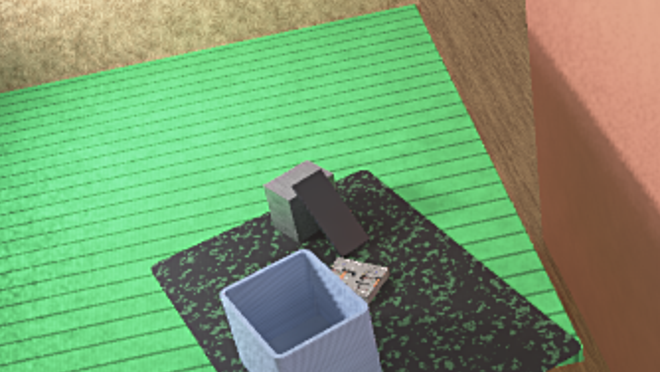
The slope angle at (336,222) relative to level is 44 deg.
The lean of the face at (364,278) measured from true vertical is 90 deg.
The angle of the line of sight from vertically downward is 57 deg.
